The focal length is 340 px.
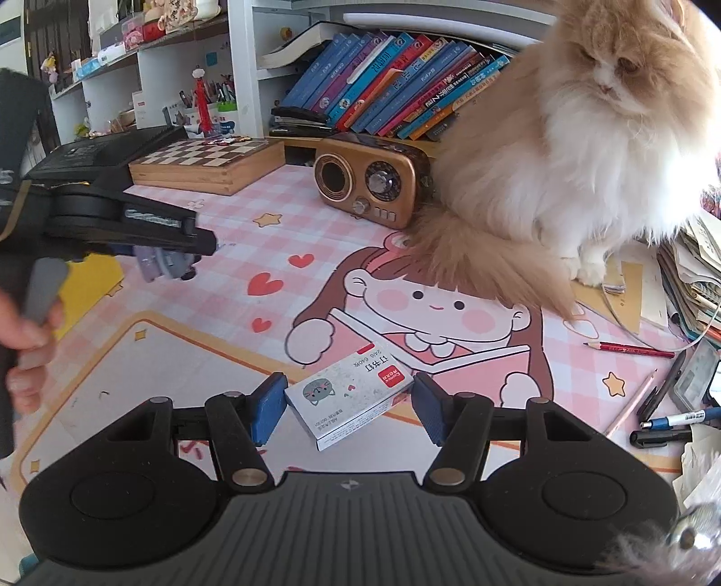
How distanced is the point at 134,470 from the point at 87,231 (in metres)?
0.122

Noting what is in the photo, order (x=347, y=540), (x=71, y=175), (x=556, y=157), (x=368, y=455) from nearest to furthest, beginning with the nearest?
(x=347, y=540)
(x=368, y=455)
(x=556, y=157)
(x=71, y=175)

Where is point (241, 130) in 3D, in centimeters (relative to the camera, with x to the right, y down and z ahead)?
(-19.7, -31.4, 54.6)

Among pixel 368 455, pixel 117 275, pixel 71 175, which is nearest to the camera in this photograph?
pixel 368 455

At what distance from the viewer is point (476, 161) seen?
0.285 m

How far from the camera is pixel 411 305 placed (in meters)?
0.283

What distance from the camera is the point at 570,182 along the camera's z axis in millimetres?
226

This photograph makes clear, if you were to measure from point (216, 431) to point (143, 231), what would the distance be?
0.412ft

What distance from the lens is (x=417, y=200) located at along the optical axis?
1.122 feet

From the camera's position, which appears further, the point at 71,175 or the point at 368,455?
the point at 71,175

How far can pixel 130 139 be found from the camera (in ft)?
2.092

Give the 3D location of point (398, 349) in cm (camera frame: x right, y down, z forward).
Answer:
(3.7, 3.7, 24.8)

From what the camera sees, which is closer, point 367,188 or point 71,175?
point 367,188

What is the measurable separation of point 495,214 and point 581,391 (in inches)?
7.01

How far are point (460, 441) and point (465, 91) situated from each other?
0.538 meters

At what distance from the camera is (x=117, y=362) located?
0.764ft

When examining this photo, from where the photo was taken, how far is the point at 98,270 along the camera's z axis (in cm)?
28.1

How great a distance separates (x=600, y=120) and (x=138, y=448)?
298mm

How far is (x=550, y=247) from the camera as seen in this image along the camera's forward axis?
0.288 m

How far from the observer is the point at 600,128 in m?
0.168

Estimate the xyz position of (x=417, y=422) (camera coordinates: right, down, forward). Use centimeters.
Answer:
(4.4, 7.8, 20.2)

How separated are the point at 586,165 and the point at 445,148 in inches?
6.24

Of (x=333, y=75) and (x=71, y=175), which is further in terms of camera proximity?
(x=71, y=175)
